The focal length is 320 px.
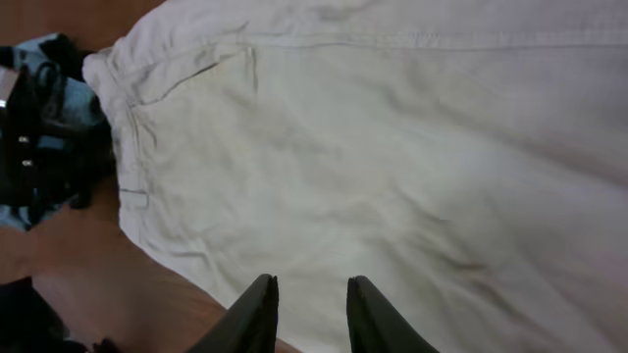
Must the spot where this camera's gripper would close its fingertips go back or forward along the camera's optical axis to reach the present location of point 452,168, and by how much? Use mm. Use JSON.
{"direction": "forward", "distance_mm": 102}

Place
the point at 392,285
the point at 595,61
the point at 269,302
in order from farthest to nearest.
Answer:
the point at 392,285 > the point at 595,61 > the point at 269,302

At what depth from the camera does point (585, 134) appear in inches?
6.27

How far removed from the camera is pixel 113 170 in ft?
1.484

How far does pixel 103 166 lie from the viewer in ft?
1.407

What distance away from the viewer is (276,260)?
0.287m

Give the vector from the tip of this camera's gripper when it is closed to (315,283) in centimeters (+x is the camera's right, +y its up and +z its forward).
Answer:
(0.4, -5.5, 16.9)

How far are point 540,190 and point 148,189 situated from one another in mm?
403

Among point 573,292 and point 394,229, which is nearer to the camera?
point 573,292

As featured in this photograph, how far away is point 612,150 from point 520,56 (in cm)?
6.5

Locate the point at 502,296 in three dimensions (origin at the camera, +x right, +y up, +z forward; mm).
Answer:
(113, -71, 185)

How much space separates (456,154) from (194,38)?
28.5cm

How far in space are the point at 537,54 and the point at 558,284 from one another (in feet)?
0.408

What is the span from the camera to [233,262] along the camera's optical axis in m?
0.322

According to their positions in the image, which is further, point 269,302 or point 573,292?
point 573,292

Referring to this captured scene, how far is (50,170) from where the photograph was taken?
364mm

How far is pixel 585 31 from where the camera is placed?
6.17 inches

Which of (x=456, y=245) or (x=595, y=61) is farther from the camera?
(x=456, y=245)

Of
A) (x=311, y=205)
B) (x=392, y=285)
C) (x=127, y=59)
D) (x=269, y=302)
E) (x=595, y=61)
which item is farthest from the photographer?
(x=127, y=59)

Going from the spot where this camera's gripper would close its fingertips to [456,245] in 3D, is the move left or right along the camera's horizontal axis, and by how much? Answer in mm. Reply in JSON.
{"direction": "right", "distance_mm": 91}

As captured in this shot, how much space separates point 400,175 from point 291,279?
0.135 meters

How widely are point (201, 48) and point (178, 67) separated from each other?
44 millimetres

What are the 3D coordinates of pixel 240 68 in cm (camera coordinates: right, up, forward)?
(-6.6, 10.0, 29.7)

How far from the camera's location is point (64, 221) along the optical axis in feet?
1.945

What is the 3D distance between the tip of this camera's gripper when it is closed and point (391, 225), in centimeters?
13.9

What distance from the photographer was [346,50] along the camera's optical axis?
0.233m

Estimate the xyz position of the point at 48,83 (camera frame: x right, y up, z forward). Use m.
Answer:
(-0.343, 0.120, 0.412)
